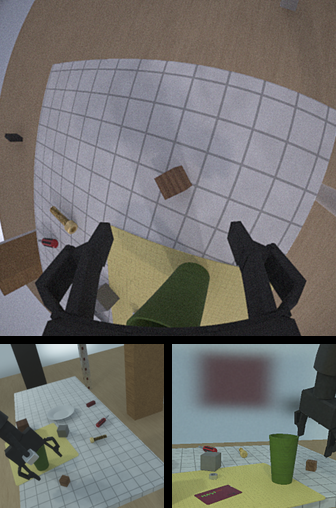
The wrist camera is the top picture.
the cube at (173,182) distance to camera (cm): 18.8
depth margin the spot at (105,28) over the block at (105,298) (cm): 96.5
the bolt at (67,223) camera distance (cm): 28.6
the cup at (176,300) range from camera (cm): 14.1
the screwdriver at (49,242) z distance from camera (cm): 32.9
